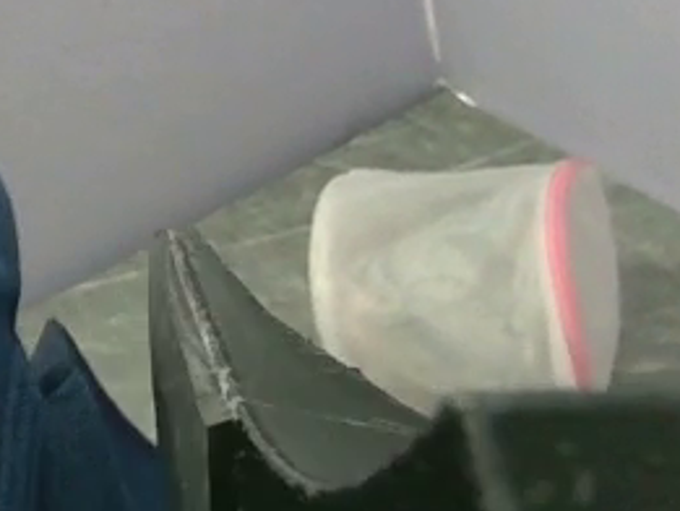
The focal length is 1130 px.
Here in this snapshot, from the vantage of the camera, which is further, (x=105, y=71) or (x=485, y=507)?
(x=105, y=71)

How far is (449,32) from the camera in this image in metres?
0.991

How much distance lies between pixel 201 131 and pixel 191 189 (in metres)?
0.051

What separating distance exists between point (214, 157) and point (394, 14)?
201mm

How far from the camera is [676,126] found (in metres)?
0.804

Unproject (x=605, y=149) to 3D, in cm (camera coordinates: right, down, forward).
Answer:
(18.8, -8.0, 87.9)

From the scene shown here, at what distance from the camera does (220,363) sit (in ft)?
0.313

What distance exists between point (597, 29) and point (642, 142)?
0.276 feet

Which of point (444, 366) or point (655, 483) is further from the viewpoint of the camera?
point (444, 366)

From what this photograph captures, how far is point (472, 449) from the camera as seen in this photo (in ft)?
0.124

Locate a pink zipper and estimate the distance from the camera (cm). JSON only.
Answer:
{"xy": [564, 267], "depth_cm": 61.4}

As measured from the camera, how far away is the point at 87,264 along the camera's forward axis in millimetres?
923

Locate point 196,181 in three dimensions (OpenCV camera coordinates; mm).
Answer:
(-121, -62, 947)

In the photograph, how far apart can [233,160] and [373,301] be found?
0.351 meters

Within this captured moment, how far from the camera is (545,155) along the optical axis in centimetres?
91.5

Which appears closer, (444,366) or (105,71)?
(444,366)

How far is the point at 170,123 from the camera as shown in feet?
2.988

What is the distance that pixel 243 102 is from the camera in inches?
37.06

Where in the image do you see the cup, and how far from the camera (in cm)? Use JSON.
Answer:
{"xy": [436, 280], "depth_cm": 63.8}
